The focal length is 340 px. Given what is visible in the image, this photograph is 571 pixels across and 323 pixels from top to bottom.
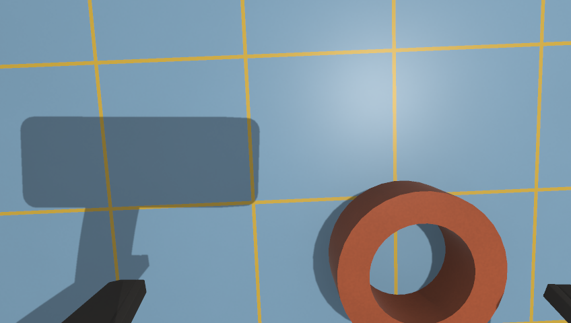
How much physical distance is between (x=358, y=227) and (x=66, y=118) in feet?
0.335

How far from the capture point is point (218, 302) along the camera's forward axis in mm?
123

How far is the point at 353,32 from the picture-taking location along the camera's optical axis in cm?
11.4

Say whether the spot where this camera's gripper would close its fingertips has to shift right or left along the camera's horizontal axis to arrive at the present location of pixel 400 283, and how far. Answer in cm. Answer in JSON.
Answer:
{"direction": "right", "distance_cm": 2.5}

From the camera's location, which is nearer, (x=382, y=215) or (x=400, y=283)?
(x=382, y=215)

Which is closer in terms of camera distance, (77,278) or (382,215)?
(382,215)

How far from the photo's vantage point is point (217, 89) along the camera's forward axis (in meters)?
0.115

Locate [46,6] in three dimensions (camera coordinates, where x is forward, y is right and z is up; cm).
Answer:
(11.2, -7.8, 5.0)

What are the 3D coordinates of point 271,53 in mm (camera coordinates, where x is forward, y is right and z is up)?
(114, -5, 36)

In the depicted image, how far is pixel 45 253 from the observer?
4.75 inches

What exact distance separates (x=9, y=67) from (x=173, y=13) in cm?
5.7

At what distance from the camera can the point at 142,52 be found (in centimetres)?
11.4

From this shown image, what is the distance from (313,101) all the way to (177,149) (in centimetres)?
4.9

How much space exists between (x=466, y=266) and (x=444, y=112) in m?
0.051

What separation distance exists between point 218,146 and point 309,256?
0.050 meters

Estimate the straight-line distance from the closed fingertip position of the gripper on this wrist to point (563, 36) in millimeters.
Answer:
110

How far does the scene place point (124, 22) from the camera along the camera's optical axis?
0.113 meters

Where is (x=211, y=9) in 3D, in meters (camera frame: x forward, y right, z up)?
(0.112, -0.024, 0.050)

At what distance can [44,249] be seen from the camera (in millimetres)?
121

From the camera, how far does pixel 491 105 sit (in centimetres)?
11.7

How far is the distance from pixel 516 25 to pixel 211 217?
0.122 meters

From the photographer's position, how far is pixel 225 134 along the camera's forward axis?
117 mm

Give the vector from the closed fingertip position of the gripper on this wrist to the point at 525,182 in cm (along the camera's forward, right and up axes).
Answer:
(2.6, 6.7, 2.7)
